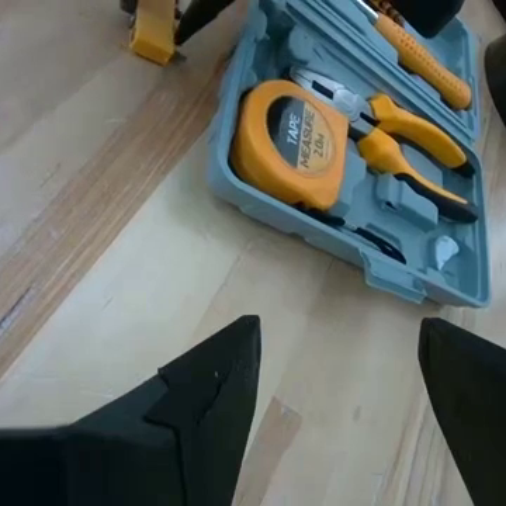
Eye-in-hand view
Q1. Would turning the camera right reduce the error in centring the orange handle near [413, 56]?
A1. yes

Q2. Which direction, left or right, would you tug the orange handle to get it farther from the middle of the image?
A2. right

